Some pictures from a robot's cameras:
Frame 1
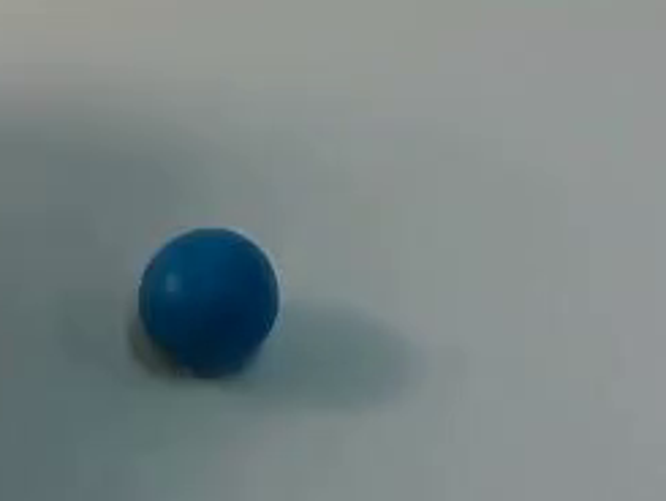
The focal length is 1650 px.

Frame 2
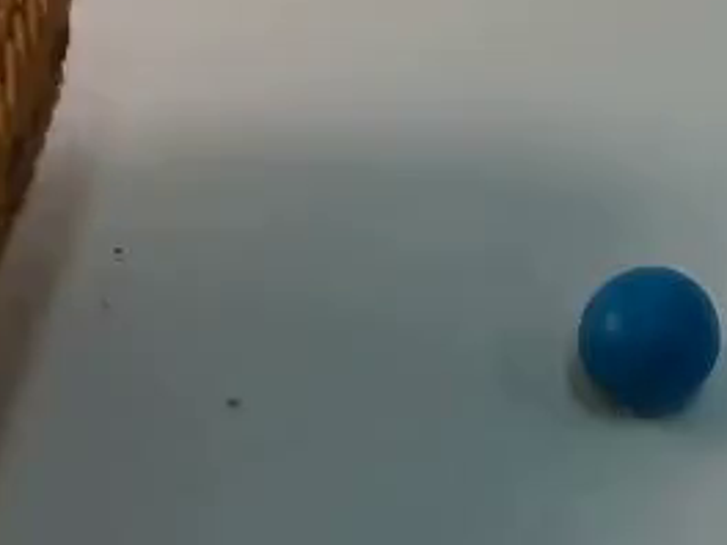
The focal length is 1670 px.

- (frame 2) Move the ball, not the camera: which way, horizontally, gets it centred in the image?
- Left.
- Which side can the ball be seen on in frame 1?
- Left.
